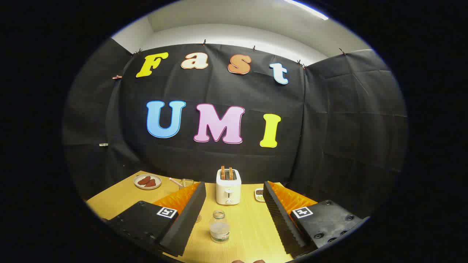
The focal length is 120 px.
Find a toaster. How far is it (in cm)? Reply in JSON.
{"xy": [227, 186], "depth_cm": 49.0}
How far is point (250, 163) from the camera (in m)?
0.866
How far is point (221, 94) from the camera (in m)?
0.794
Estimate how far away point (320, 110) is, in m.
0.834
